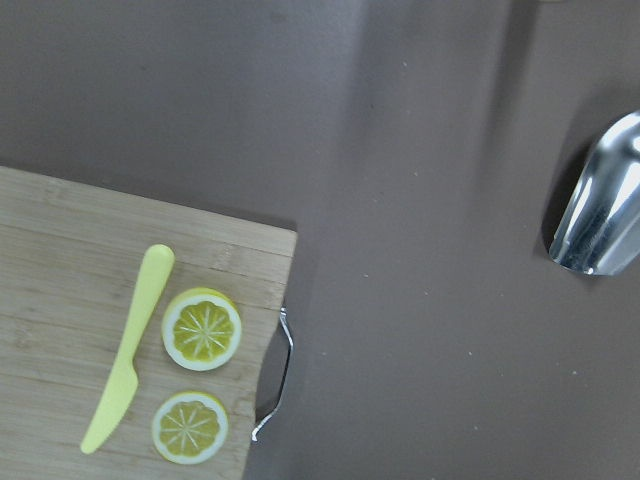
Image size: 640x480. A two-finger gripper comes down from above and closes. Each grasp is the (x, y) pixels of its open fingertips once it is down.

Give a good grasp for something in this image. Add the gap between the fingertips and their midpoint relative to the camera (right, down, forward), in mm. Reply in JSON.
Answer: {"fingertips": [[154, 300], [249, 351]], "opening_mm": 83, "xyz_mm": [-92, 68, 359]}

